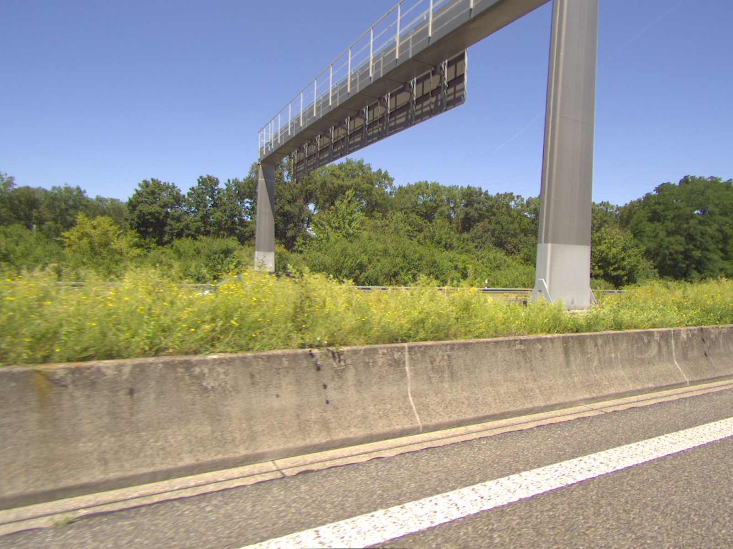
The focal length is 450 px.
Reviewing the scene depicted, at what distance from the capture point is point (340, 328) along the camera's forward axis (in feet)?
14.7

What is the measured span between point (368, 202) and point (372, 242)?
46270 mm

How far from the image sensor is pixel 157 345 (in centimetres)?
373

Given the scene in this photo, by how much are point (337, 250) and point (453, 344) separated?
24.9 meters

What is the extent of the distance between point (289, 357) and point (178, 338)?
96 centimetres

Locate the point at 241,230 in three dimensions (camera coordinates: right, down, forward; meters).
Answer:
(-17.85, -6.04, 63.88)

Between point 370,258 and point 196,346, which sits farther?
point 370,258

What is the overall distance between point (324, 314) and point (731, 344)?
788 cm

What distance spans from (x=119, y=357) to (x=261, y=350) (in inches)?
43.2

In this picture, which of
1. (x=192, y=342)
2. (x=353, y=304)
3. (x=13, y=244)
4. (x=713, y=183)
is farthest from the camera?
(x=713, y=183)

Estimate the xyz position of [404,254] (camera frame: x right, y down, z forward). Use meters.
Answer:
(2.70, -1.42, 32.66)

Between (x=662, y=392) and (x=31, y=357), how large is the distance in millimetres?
7163

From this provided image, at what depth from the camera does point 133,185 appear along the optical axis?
193 ft

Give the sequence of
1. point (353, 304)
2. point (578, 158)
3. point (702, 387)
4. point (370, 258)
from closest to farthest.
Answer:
1. point (353, 304)
2. point (702, 387)
3. point (578, 158)
4. point (370, 258)

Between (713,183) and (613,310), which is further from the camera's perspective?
(713,183)

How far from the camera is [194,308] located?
157 inches

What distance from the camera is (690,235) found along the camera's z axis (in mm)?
53907

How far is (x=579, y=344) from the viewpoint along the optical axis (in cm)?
601

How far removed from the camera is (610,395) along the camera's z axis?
19.6 feet

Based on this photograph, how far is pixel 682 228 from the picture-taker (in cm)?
5195

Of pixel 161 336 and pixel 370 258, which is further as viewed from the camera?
pixel 370 258

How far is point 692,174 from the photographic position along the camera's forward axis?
53.8m

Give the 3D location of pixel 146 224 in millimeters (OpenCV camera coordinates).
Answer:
(-31117, -6805, 63135)
